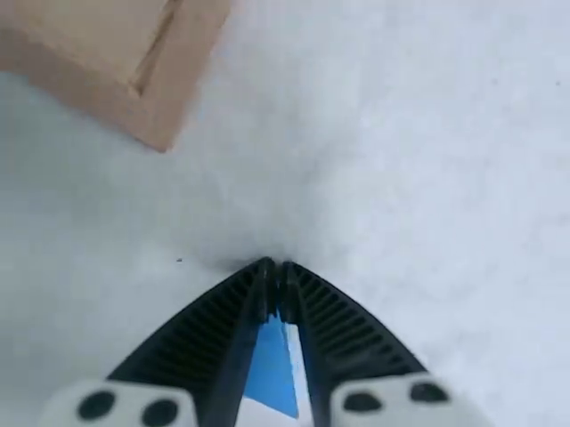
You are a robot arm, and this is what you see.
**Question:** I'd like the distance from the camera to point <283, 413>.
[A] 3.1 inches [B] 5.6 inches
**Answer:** B

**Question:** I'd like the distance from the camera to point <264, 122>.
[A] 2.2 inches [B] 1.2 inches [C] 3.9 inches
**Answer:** C

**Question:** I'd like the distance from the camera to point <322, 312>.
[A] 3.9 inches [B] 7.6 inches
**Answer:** A

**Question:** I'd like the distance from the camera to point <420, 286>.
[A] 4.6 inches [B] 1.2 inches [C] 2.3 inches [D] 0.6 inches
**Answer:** A

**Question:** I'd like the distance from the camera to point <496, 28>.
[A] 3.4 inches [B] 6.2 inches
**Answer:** A

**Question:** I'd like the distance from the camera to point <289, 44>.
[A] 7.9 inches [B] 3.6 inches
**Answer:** B

